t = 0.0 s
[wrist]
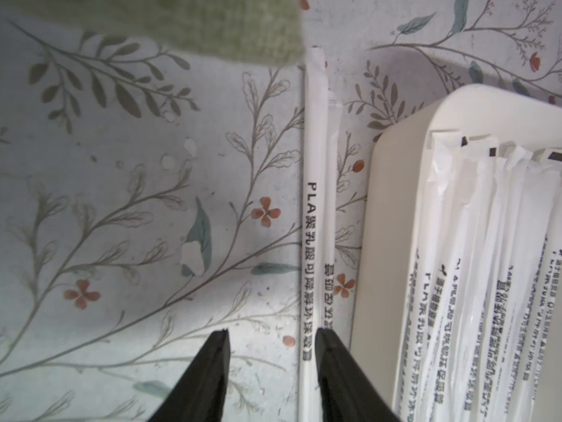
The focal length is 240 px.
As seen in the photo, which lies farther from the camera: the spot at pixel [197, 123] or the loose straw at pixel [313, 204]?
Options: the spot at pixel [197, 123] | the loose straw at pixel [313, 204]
the loose straw at pixel [313, 204]

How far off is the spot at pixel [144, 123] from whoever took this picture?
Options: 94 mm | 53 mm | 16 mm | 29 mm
94 mm

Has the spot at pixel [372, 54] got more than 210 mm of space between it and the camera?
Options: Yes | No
No

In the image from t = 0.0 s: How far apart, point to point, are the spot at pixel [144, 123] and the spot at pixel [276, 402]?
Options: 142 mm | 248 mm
142 mm

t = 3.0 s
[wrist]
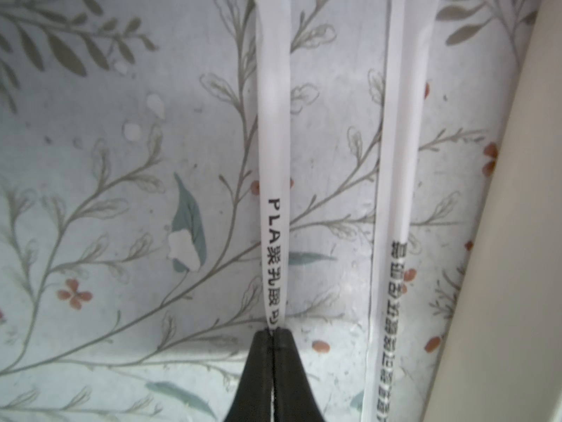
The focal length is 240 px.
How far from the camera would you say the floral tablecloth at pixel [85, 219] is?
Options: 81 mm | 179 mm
81 mm

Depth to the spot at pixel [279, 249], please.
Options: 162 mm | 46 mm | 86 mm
86 mm

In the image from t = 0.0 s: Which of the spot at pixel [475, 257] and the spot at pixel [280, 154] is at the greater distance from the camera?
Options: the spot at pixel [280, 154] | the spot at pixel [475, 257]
the spot at pixel [475, 257]

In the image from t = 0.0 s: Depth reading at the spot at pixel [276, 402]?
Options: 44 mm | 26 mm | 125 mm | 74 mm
125 mm

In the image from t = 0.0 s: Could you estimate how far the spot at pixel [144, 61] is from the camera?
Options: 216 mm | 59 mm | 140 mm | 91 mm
91 mm

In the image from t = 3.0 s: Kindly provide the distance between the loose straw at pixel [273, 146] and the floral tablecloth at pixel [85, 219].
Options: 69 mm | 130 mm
69 mm

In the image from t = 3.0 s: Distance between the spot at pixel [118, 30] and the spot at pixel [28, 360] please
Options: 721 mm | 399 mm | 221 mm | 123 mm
123 mm

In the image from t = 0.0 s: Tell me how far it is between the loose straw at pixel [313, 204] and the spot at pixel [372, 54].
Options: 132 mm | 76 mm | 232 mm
76 mm

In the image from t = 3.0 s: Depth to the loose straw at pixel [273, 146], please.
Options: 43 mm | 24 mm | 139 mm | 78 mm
78 mm

